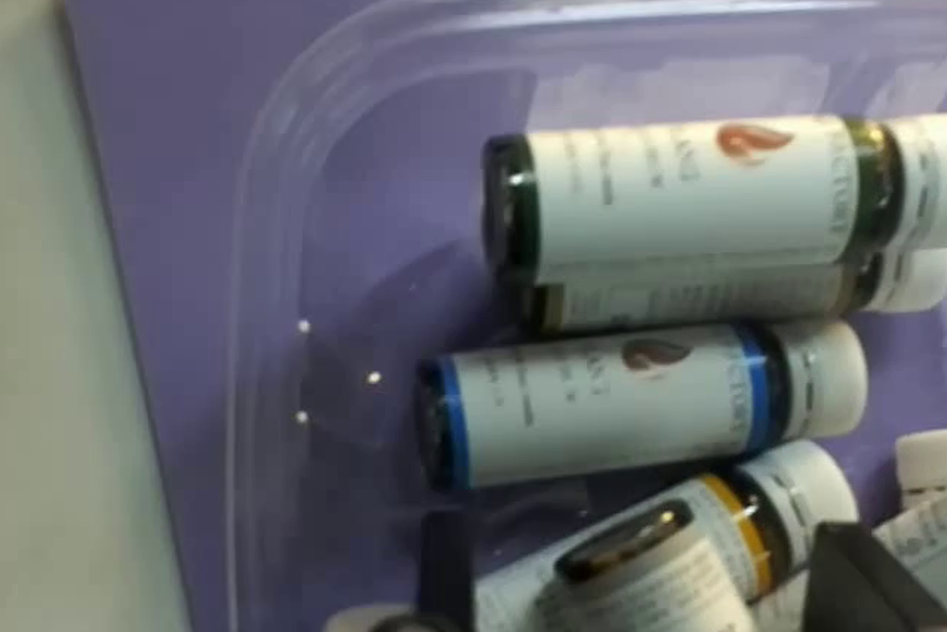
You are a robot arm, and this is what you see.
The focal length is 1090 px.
- Does the bottle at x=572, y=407 measure under 1 centimetre across? Reply YES or NO.
= NO
- For the white label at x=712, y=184 to reach the bottle, which vertical direction in the image does it need to move?
= down
- I'm curious, is the white label wider than 3.5 centimetres? Reply YES or NO.
= NO
